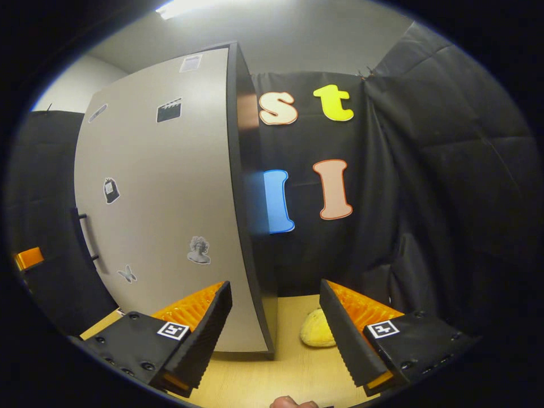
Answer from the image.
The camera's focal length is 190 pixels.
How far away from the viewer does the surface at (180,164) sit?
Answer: 24 cm
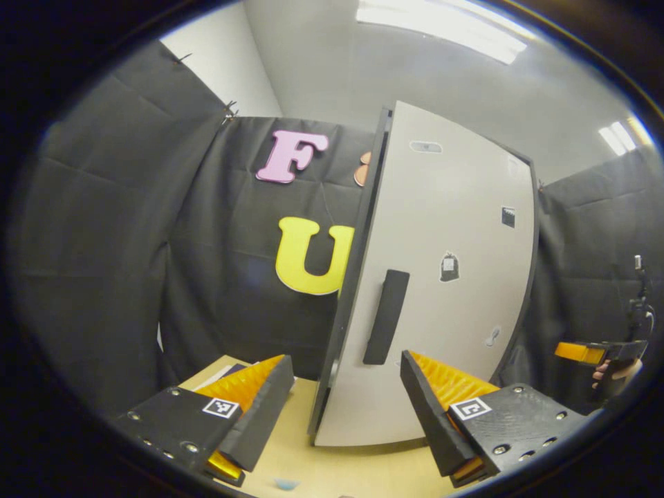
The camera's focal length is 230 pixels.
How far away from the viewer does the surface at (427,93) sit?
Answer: 147 cm
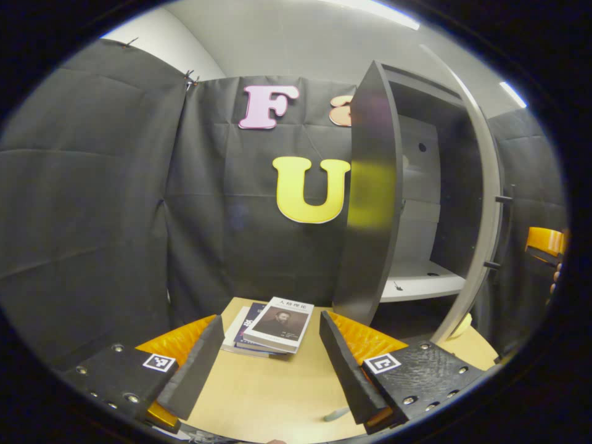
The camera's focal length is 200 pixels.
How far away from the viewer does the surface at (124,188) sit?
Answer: 52 cm
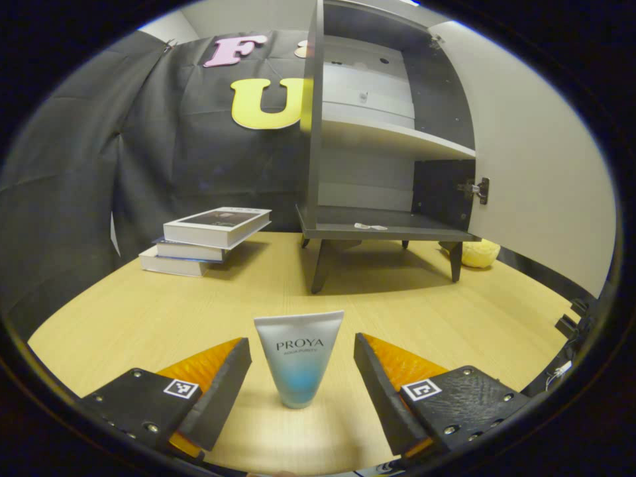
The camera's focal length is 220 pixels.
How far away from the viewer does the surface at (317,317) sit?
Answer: 12 cm
